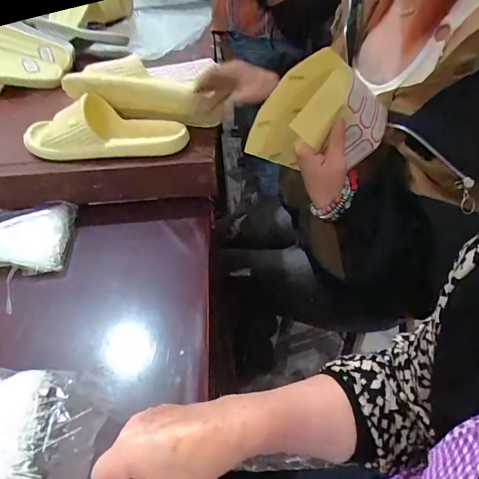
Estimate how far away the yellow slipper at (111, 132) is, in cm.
60.5
